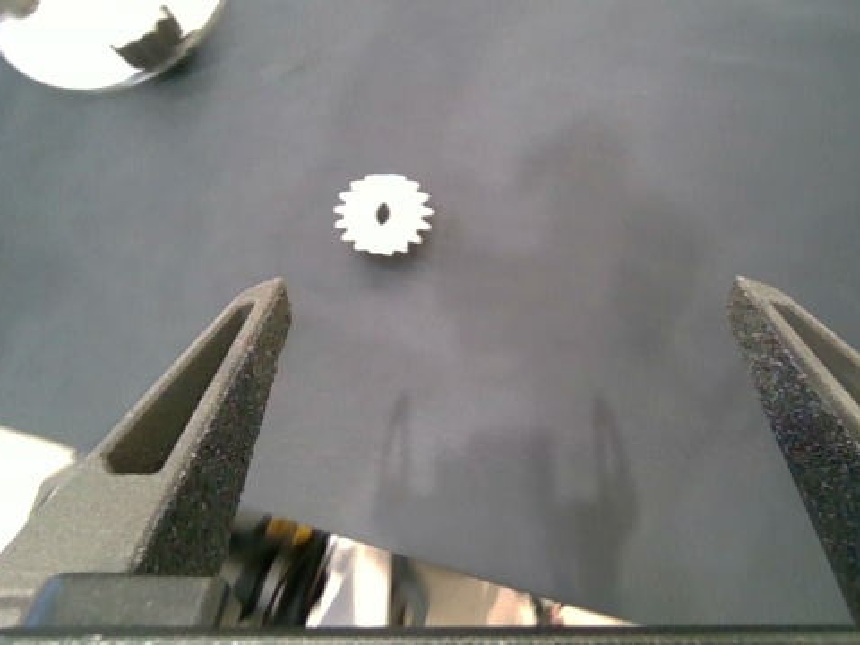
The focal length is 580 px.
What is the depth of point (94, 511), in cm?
7.1
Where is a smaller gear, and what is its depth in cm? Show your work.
Position in the image: (384, 212)
Opposite edges: (339, 204), (428, 224)
Span in the image = sqrt((428 - 339)^2 + (224 - 204)^2) = 91 px
Actual span: about 4.6 cm
Depth = focal length * actual span / span in the image = 580 * 4.6 / 91 = 29.3 cm
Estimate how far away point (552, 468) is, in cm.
29.2
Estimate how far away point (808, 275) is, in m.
0.30
